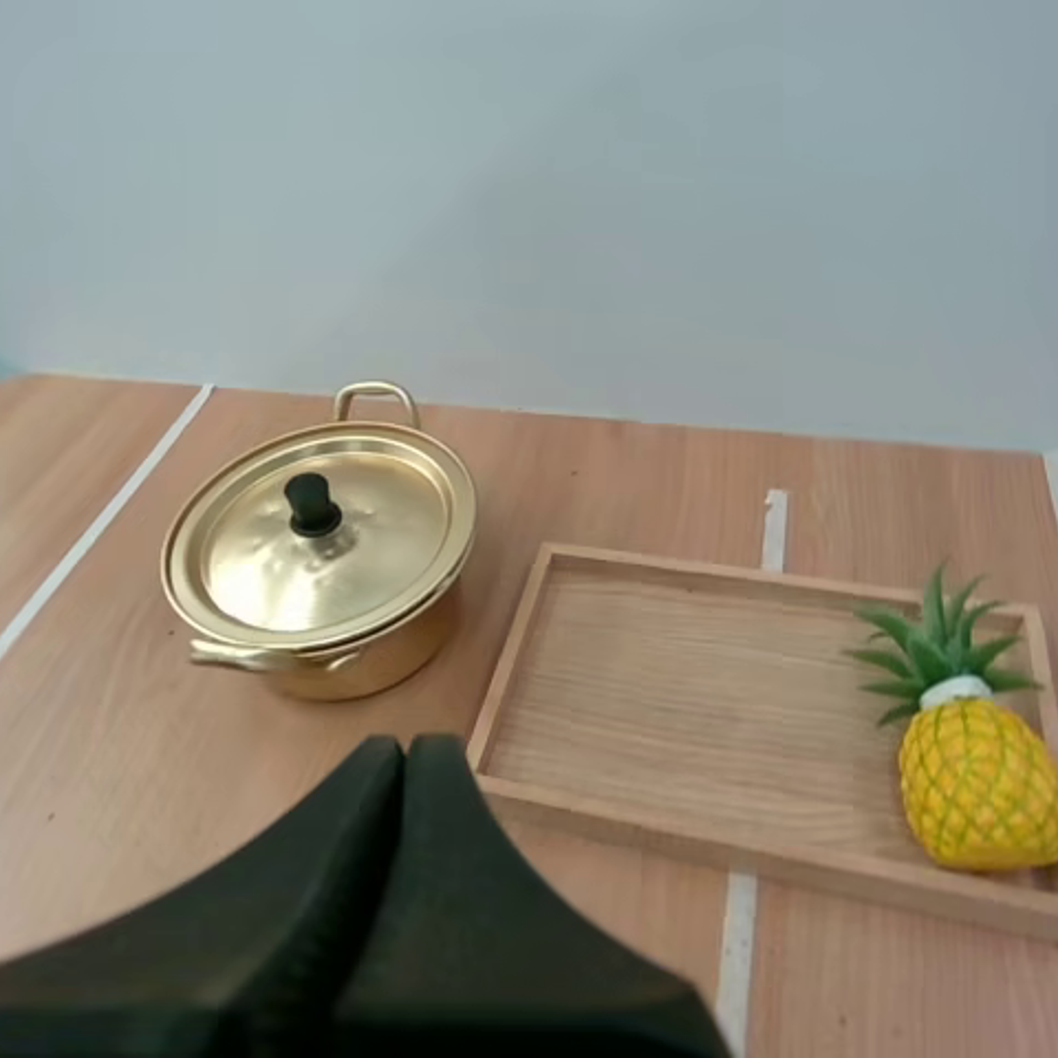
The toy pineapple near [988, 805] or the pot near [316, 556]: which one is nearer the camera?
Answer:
The toy pineapple
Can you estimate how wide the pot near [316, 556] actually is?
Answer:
0.172 m
